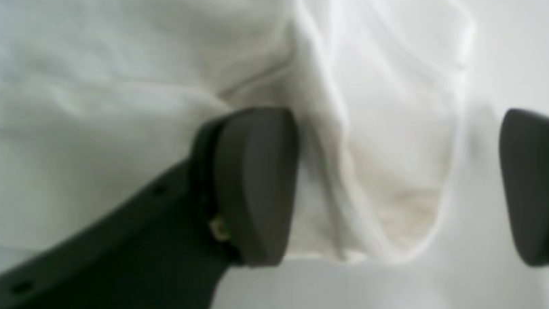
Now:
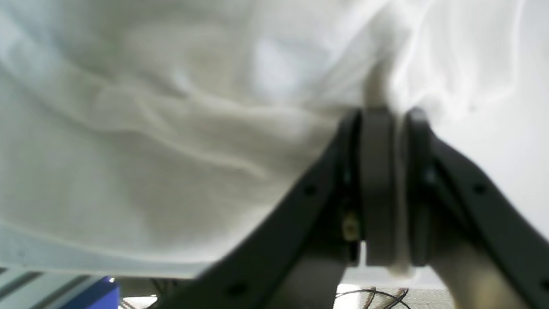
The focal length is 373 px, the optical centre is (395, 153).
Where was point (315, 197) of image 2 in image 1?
on the gripper
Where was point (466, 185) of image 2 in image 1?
on the gripper
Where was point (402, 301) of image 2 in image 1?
out of view
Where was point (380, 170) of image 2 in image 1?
moved
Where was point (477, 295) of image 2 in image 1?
on the gripper
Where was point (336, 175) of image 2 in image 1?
on the gripper
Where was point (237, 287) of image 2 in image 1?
on the gripper
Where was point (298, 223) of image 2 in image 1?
on the gripper
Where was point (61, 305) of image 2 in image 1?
out of view
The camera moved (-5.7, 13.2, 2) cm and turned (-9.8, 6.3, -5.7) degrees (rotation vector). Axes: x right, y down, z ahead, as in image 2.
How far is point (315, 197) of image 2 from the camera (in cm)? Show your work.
Match in image 1: it moves with the camera, so can't triangulate
Estimated depth: about 8.2 cm
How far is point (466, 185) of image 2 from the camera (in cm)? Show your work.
Match in image 1: it moves with the camera, so can't triangulate
Estimated depth: about 8.5 cm
